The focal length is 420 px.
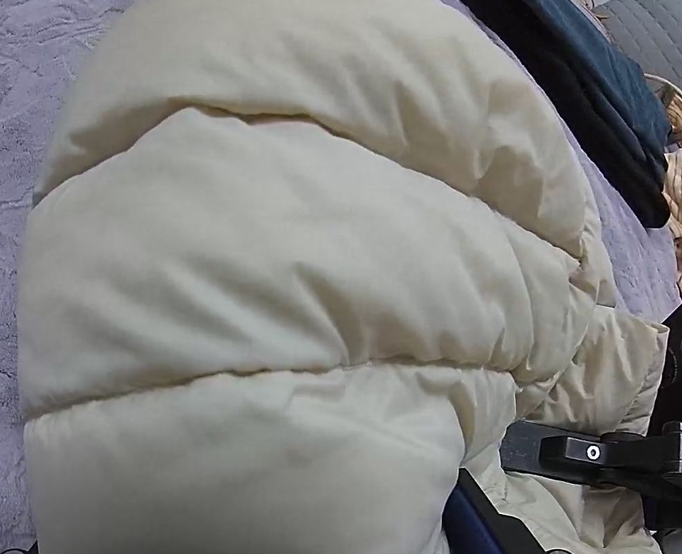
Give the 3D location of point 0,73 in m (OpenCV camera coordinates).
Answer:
(-0.123, -0.087, 0.109)

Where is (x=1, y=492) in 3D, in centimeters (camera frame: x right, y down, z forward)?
(-9.2, 5.5, 7.6)

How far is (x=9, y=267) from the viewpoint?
98 mm

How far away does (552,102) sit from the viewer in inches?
17.89

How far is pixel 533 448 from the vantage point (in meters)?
0.16

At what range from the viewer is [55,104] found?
0.400 feet

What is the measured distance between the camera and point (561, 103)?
45.4 centimetres

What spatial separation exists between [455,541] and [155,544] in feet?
0.22

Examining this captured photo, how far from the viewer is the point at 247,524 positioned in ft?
0.16

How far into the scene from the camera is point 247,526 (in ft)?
0.16

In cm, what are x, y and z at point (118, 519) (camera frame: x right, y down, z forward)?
(-3.1, 3.3, 4.6)

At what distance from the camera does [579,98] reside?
1.471 feet

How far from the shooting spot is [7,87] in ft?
0.36
